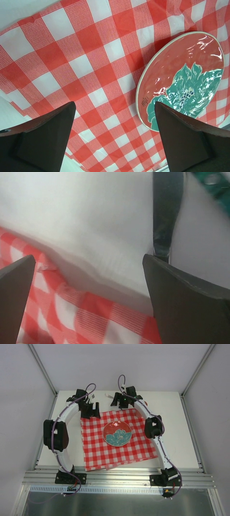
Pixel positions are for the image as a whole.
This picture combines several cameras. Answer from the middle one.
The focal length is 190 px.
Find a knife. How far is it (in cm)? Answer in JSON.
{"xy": [167, 192], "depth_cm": 13.3}
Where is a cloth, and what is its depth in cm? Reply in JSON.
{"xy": [93, 323], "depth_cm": 17.2}
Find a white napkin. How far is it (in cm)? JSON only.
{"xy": [79, 207], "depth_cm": 18.7}
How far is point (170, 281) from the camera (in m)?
0.099
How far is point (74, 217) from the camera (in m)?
0.192
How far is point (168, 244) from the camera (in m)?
0.137
